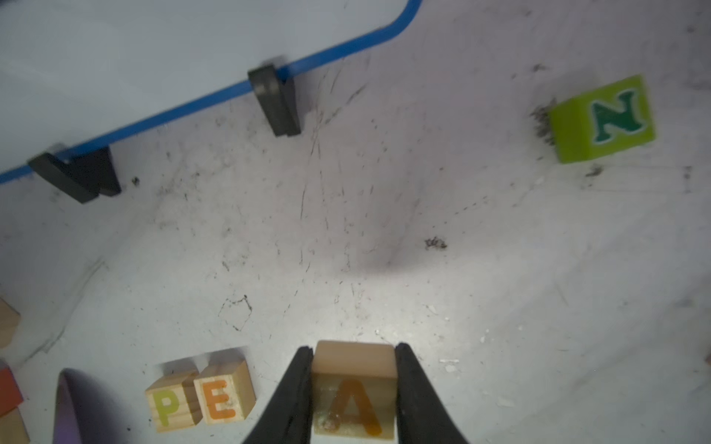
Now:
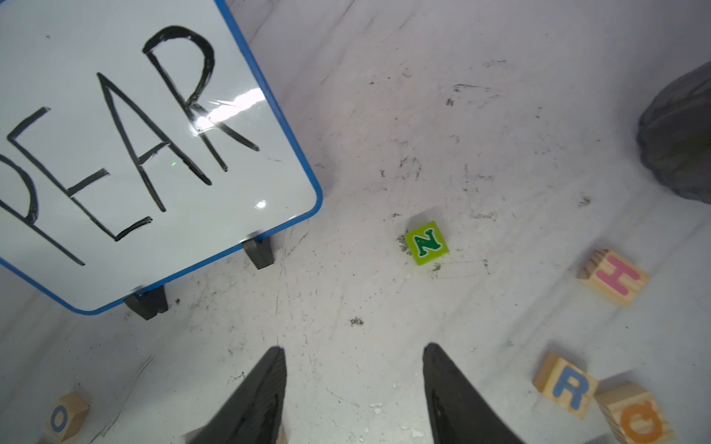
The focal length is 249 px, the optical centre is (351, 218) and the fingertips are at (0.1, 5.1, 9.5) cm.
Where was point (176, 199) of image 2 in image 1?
out of view
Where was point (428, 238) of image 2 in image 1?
[621, 109]
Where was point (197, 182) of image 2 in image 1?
out of view
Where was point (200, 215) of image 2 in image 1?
out of view
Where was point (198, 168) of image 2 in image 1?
out of view
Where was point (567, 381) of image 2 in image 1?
out of view
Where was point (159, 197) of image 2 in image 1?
out of view
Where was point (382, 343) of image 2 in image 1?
[473, 280]
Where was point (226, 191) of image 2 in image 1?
out of view
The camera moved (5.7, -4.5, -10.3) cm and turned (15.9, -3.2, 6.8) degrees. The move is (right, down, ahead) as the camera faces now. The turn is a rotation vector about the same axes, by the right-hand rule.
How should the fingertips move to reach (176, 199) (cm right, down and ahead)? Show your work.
In image 1: out of view, so can't triangulate
Depth ≈ 23.1 cm
Right of the camera ≈ -16.2 cm
Down from the camera ≈ -1.6 cm
From the fingertips = (right, down, depth) − fingertips = (-16.2, -1.6, 23.1) − (0.1, 5.1, 9.5) = (-16.3, -6.7, 13.6) cm
Between the fingers? no
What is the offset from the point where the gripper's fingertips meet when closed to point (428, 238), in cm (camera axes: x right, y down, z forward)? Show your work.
In image 1: (621, 109)
Lens distortion: small
With the camera's turn undone = (621, 109) rotated by (-15.9, 3.2, -6.8) degrees = (614, 150)
Disparity in x = 614 − 428 = 186 px
Pixels from centre = 614 − 351 = 263 px
Depth = (focal length × move right − pixels from centre × move ahead) ÷ disparity = (249 × 5.7 − 263 × (-10.3)) ÷ 186 = (1419.3 − (-2708.9)) ÷ 186 = 4128.2 ÷ 186 = 22.2 cm
Right of the camera = (x − centre x) × depth ÷ focal length = (428 − 351) × 22.2 ÷ 249 = 6.9 cm
Down from the camera = (y − centre y) × depth ÷ focal length = (238 − 218) × 22.2 ÷ 249 = 1.8 cm
From the fingertips = (right, down, depth) − fingertips = (6.9, 1.8, 22.2) − (0.1, 5.1, 9.5) = (6.8, -3.3, 12.7) cm
Between the fingers? no
